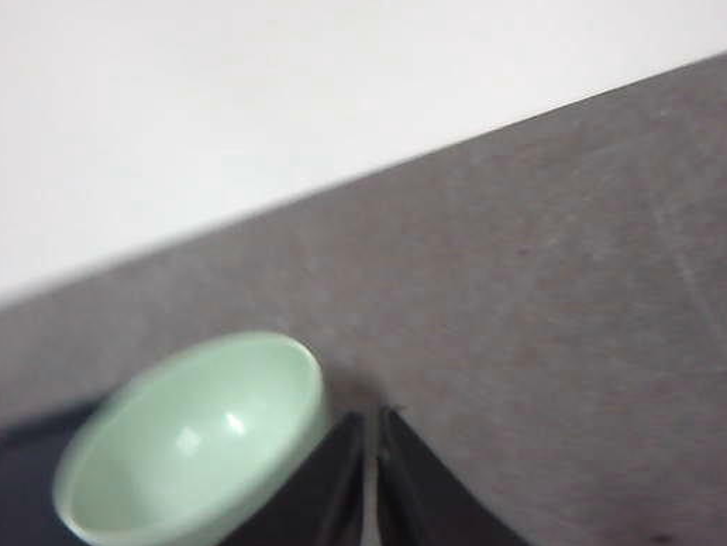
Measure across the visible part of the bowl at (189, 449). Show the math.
True size ~ 13.4 cm
Edges: (92, 545), (296, 341)
Size in the image = sqrt((296 - 92)**2 + (545 - 341)**2) = 288 px
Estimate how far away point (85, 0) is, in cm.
63.0
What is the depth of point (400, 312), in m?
0.45
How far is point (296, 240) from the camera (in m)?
0.63
